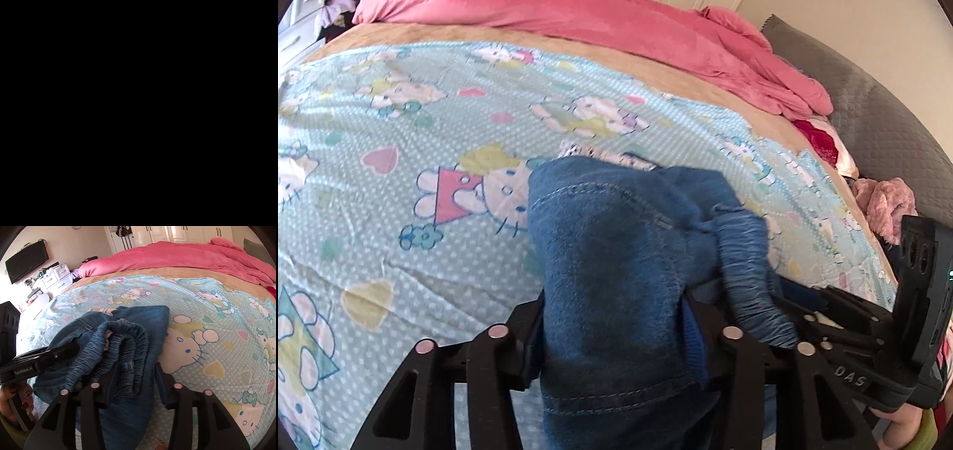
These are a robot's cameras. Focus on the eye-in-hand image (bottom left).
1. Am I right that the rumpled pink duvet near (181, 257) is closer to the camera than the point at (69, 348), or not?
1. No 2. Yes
1
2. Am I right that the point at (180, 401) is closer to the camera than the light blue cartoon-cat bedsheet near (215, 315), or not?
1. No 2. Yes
2
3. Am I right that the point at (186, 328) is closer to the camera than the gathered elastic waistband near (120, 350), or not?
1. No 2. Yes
1
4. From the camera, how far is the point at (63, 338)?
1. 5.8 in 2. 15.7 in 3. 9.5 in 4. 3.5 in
1
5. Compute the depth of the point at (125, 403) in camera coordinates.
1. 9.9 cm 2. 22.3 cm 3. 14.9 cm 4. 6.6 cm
1
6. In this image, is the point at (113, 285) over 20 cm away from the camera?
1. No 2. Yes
2
